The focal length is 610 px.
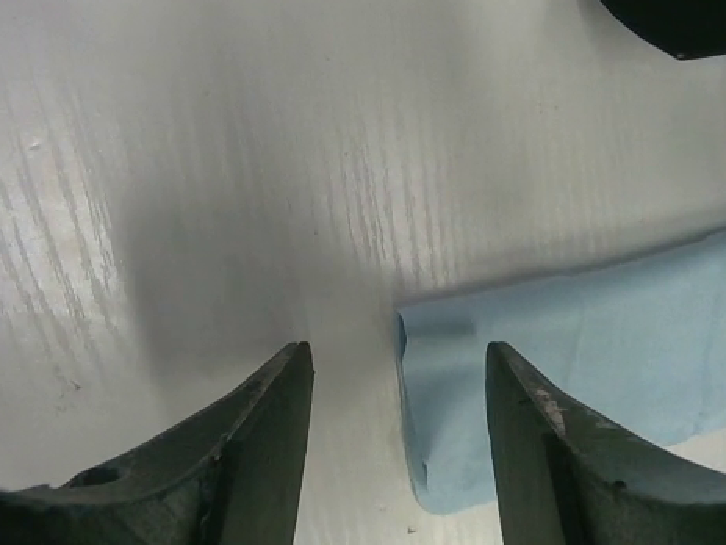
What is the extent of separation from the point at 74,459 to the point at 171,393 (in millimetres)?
26

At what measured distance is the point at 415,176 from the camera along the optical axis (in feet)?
0.498

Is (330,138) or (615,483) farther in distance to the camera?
(330,138)

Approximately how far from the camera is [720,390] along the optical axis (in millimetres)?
193

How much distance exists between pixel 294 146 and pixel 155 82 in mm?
32

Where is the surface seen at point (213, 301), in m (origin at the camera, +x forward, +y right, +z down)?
(0.146, -0.035, 0.007)

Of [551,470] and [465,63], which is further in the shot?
[465,63]

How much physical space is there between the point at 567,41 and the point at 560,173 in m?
0.034

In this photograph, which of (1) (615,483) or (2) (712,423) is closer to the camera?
(1) (615,483)

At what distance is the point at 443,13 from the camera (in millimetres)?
145

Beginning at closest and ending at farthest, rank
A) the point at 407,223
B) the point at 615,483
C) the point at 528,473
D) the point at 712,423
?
the point at 615,483 → the point at 528,473 → the point at 407,223 → the point at 712,423

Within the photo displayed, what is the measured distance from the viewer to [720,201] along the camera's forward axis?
0.583 feet

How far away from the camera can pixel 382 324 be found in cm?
15.8

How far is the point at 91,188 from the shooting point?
134 millimetres

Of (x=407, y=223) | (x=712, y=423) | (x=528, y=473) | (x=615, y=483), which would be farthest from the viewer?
(x=712, y=423)

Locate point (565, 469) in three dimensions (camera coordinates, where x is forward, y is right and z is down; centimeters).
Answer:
(7.5, 2.6, 2.5)

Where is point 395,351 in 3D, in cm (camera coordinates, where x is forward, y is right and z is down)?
(16.0, 0.9, 2.1)

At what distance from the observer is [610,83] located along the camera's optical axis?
0.160 m

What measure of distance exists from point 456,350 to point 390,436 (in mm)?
29

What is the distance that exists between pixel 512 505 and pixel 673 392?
0.351 feet

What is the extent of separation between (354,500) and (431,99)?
108mm

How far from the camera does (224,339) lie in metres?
0.148

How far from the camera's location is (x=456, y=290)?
16.1cm
